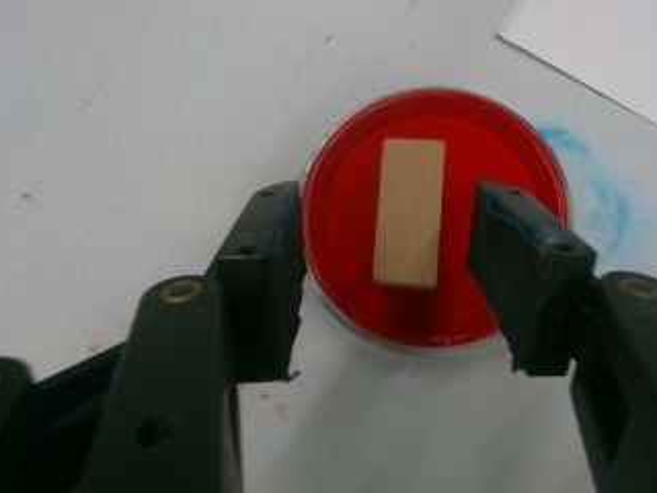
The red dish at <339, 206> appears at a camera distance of 132 mm.
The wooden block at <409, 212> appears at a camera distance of 103 mm.
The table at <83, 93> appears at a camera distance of 171 mm.
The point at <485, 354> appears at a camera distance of 130 mm.
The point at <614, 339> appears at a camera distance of 62 mm.
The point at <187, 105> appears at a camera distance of 162 mm.
